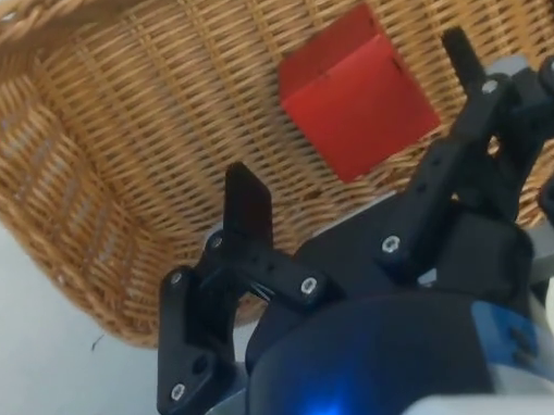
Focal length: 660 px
The direct distance between the wicker basket @ (x=49, y=140) and the spot at pixel (x=62, y=302) works out to 12.9cm.
The wicker basket @ (x=49, y=140) is at a depth of 32.5cm.
Comparing the spot at pixel (x=62, y=302) and the spot at pixel (x=524, y=10), the more distant object is the spot at pixel (x=62, y=302).
